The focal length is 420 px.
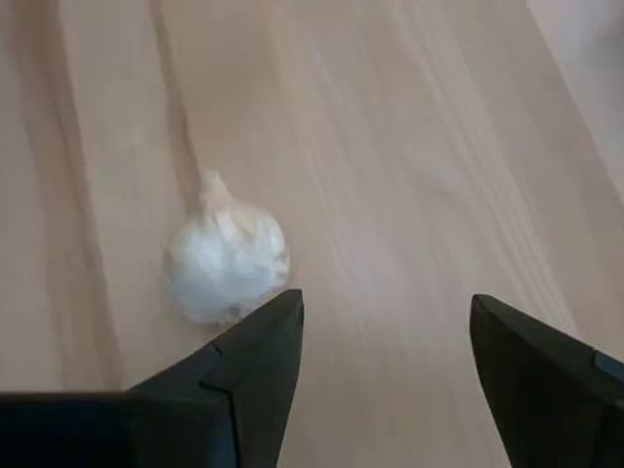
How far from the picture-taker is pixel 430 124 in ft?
0.655

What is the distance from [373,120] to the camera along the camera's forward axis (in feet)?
0.659

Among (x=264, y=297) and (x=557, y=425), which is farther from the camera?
(x=264, y=297)

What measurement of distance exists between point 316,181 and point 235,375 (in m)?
0.137

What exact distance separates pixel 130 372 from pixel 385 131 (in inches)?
5.94

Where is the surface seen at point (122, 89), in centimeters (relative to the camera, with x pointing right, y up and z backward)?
(-8.8, 6.8, -20.7)

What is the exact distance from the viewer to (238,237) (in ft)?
0.474

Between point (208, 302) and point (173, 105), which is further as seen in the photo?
point (173, 105)

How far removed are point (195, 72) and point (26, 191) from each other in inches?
3.60

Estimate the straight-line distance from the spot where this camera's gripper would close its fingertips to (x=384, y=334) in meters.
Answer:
0.072

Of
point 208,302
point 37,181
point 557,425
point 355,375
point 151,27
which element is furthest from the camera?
point 151,27

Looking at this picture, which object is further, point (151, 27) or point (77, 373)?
point (151, 27)

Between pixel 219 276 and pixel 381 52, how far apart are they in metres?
0.142

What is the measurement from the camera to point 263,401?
0.236 feet

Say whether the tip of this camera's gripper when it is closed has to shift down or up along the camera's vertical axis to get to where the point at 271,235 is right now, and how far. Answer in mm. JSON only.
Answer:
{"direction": "up", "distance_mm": 18}

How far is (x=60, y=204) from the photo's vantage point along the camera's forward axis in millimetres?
193

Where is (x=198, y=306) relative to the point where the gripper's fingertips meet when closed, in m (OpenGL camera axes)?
(-0.059, -0.006, -0.040)

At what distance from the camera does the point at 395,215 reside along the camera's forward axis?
18.8cm

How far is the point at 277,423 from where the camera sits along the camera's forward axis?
0.272 feet

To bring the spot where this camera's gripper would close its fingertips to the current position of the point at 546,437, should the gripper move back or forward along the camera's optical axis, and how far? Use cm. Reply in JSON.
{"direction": "back", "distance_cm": 3.8}

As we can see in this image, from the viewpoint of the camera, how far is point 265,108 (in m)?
0.203

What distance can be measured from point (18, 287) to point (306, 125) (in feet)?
0.457

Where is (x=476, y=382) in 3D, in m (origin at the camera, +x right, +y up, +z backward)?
(0.068, -0.062, -0.169)

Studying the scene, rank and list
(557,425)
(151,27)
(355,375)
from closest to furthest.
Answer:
(557,425) → (355,375) → (151,27)

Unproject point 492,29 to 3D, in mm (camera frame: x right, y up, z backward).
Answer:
(95, 108, -213)

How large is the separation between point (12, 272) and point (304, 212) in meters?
0.123

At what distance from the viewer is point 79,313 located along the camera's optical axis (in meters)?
0.180
